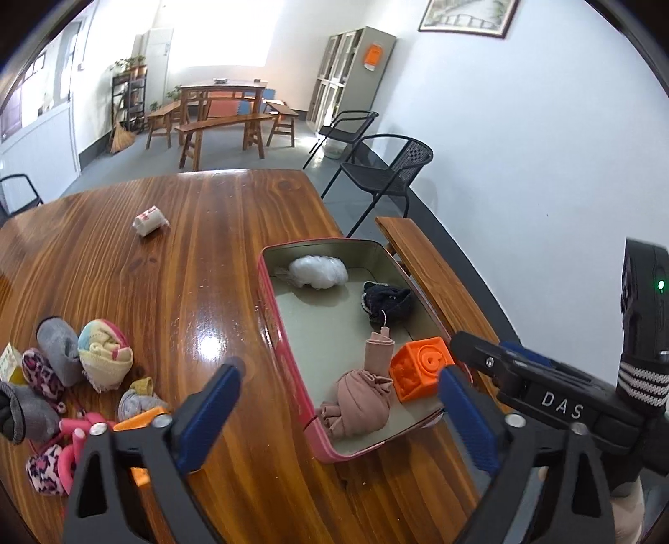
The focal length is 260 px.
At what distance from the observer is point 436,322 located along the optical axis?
29.5cm

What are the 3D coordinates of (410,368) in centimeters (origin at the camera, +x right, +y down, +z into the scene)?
(7.6, 7.8, 25.4)

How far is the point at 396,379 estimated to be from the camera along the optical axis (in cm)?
27.9

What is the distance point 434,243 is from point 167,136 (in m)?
3.13

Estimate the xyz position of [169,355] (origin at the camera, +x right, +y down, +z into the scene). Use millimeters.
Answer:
(-186, 67, 233)

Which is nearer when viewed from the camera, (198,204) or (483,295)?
(198,204)

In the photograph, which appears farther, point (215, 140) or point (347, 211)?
point (215, 140)

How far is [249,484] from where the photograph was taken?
17.6 cm

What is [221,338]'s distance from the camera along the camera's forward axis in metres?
0.27

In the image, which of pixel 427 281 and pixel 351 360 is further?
pixel 427 281

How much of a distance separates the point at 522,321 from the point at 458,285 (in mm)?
618

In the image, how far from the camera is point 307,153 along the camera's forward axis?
8.814ft

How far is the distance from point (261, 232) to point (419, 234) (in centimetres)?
92.9

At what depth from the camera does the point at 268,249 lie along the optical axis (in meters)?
0.30

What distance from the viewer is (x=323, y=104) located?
9.843 ft

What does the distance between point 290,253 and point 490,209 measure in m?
1.53

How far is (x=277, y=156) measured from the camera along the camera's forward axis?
96.20 inches
